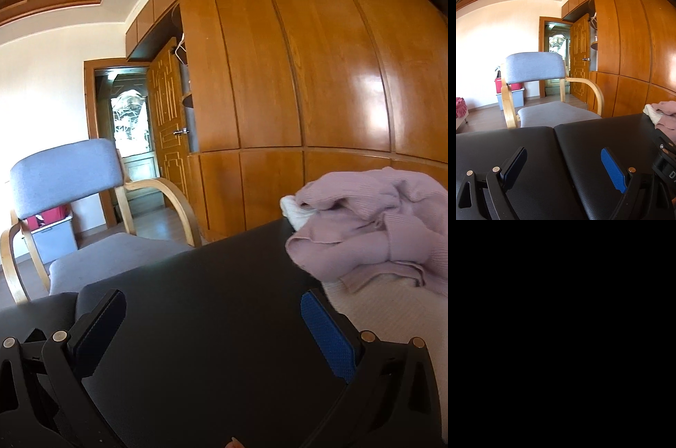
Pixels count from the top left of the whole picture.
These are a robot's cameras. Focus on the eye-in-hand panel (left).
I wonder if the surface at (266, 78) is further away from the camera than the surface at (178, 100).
no
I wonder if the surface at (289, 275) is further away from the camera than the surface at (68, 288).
no
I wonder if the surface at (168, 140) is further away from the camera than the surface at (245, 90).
yes
